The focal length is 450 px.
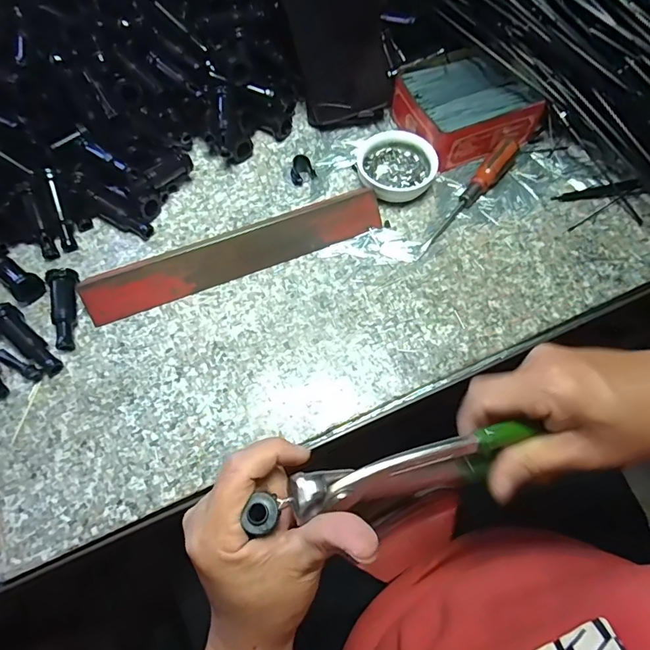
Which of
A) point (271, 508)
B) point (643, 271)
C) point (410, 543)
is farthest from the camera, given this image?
point (410, 543)

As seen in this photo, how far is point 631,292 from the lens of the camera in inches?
15.48

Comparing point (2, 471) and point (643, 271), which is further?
point (643, 271)

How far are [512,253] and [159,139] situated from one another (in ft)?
1.15

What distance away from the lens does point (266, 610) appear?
0.717 feet

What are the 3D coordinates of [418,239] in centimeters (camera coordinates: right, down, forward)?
(8.6, -7.8, 41.2)

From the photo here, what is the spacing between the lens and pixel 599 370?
0.23m

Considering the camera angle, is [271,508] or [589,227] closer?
[271,508]

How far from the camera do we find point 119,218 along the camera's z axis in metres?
0.41

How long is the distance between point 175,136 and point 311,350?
258mm

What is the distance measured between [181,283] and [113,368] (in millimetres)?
87

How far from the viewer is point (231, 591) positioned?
0.21 metres

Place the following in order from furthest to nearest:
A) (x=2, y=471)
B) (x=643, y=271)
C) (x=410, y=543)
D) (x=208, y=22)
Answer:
(x=410, y=543) → (x=208, y=22) → (x=643, y=271) → (x=2, y=471)

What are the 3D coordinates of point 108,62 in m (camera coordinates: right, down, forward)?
(-0.202, -0.244, 0.420)

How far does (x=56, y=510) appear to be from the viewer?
313 millimetres

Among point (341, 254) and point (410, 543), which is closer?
point (341, 254)

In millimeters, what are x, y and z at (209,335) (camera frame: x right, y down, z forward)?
(-95, 8, 370)

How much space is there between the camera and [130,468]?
1.064 ft

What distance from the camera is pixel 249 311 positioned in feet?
1.25

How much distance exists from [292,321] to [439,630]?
0.782 feet

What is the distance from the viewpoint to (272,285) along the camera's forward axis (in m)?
0.39

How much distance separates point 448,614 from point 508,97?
1.492 feet
